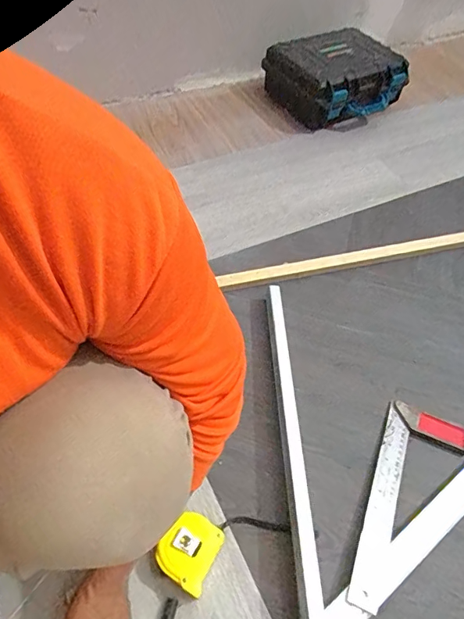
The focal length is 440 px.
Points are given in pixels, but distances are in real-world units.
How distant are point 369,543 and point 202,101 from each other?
1.106 meters

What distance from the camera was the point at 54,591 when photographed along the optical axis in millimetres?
542

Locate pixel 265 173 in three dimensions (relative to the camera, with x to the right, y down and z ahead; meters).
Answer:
(0.080, -0.325, 1.063)

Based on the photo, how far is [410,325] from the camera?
2.656 ft

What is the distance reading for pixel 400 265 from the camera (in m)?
0.883

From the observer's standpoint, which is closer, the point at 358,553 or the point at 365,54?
the point at 358,553

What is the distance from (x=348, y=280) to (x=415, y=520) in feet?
1.426

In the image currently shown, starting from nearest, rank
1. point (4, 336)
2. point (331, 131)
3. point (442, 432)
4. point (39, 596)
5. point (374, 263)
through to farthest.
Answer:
1. point (4, 336)
2. point (39, 596)
3. point (442, 432)
4. point (374, 263)
5. point (331, 131)

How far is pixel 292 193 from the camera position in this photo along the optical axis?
1.015 m

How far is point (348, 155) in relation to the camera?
1084 millimetres

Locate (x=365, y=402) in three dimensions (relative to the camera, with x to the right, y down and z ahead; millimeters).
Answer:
(218, 151, 721)

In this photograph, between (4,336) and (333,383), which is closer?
(4,336)

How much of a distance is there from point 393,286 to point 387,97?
61.0 centimetres

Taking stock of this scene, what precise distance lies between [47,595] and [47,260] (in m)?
0.502

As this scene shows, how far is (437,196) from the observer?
3.280ft

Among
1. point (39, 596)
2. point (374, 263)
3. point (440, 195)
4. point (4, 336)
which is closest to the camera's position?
point (4, 336)

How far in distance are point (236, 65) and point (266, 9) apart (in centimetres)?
15.6

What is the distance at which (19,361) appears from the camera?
25.8cm

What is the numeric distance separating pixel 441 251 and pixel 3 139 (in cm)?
86.7

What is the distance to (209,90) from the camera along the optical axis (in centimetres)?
127.0

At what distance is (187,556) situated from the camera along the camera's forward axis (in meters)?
0.541

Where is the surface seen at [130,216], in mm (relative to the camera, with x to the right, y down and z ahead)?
(-56, -51, 244)

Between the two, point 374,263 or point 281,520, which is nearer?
point 281,520
